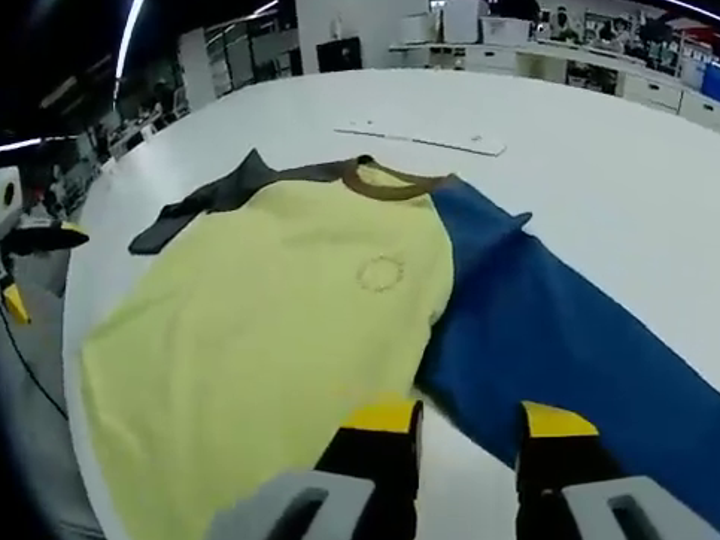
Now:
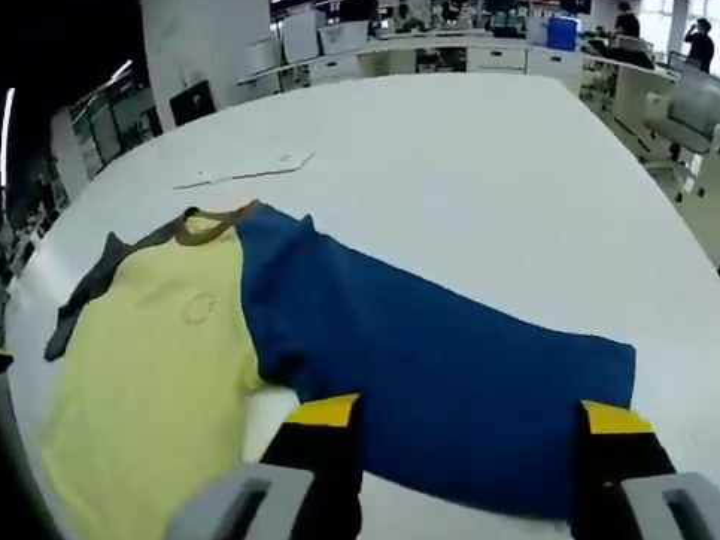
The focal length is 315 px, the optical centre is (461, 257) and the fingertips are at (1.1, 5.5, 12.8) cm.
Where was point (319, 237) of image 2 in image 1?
[528, 238]
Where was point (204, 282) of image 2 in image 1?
[387, 245]
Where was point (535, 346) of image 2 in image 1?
[704, 406]
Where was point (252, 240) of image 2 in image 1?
[455, 217]
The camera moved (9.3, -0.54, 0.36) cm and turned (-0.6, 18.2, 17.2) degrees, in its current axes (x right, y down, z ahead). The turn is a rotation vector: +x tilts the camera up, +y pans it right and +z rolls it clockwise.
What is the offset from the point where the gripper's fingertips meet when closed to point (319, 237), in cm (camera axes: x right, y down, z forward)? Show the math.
In image 1: (528, 238)
Lens distortion: too large to triangulate
Depth ≈ 24.2 cm
Right of the camera ≈ -11.7 cm
Down from the camera ≈ -1.6 cm
From the fingertips = (right, down, depth) − fingertips = (-11.7, -1.6, 24.2) − (1.1, 5.5, 12.8) = (-12.8, -7.1, 11.4) cm
Between the fingers? no
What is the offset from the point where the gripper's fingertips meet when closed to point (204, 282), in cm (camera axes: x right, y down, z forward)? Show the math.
In image 1: (387, 245)
Lens distortion: too large to triangulate
Depth ≈ 20.2 cm
Right of the camera ≈ -21.8 cm
Down from the camera ≈ 2.1 cm
From the fingertips = (right, down, depth) − fingertips = (-21.8, 2.1, 20.2) − (1.1, 5.5, 12.8) = (-22.9, -3.4, 7.4) cm
Between the fingers? no
